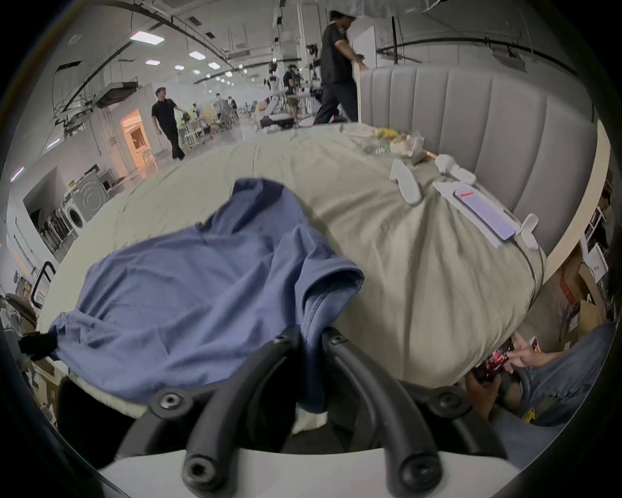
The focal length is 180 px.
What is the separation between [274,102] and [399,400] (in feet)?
14.16

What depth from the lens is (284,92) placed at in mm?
2813

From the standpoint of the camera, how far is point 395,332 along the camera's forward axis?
157 millimetres

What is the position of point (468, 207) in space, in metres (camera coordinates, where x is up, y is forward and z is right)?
(0.088, 0.286, 0.330)

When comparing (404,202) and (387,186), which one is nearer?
(404,202)

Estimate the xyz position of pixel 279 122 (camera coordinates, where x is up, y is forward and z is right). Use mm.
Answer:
(2569, 3126, -645)

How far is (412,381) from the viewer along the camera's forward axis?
0.12 metres

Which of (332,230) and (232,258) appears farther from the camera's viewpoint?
(332,230)

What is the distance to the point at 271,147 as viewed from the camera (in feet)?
2.12

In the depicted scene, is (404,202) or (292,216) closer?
(292,216)

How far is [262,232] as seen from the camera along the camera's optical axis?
26.8 centimetres

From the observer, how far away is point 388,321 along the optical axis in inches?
6.54

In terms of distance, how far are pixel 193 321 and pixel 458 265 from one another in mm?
341

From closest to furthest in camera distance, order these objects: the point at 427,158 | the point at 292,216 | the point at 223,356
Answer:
the point at 223,356
the point at 292,216
the point at 427,158

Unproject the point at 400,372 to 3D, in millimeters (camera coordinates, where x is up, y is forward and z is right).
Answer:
(-112, 130, 81)

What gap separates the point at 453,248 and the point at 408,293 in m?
0.12

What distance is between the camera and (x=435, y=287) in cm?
18.6

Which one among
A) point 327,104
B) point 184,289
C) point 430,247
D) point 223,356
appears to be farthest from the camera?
point 327,104

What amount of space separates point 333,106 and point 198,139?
4.21m

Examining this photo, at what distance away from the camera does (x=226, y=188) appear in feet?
1.37

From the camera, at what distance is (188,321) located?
0.16 meters

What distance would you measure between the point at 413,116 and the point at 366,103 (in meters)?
0.40

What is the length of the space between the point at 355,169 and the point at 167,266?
44.9 centimetres
